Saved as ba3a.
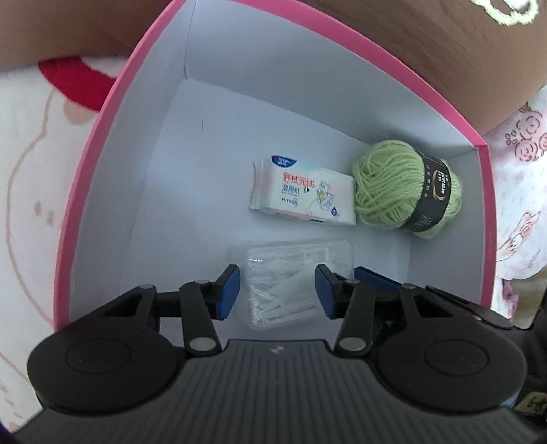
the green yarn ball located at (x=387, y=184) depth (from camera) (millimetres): 180
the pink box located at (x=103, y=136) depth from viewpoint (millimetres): 69
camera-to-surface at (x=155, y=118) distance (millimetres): 147
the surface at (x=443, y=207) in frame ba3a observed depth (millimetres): 193
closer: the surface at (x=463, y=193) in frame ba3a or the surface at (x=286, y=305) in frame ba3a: surface at (x=286, y=305) in frame ba3a
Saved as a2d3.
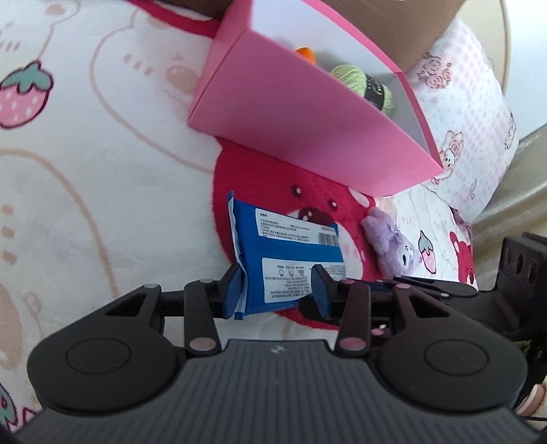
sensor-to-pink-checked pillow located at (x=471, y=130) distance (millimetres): 445
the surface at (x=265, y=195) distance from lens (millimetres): 223
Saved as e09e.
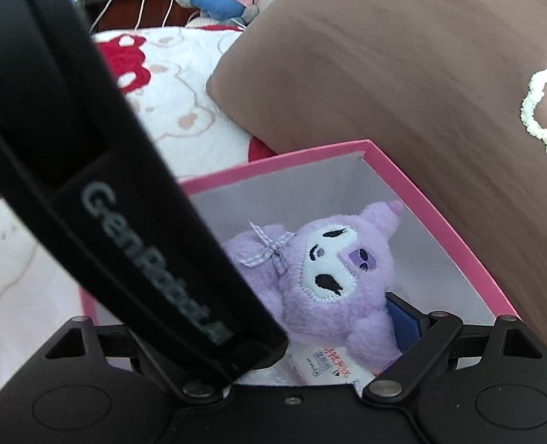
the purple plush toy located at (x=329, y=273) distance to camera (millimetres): 130
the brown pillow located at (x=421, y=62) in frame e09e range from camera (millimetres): 218
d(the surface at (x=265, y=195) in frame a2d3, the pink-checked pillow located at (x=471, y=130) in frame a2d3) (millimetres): 549
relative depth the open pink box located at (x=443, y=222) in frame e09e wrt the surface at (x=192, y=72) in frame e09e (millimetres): -275
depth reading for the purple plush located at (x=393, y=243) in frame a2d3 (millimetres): 277
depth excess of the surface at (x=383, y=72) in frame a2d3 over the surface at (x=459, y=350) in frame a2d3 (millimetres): 296
